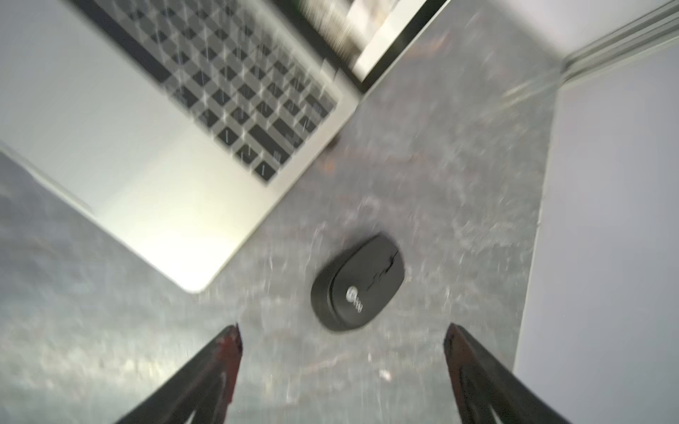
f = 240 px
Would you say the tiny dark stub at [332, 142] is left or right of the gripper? Left.
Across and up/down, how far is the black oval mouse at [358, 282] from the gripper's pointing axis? Right: 14 millimetres; down: 61 millimetres.
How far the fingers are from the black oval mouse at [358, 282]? 114 millimetres.
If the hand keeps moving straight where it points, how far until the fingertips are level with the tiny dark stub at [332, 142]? 172 millimetres.
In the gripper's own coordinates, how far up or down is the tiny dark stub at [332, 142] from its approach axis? Up: 36 millimetres.
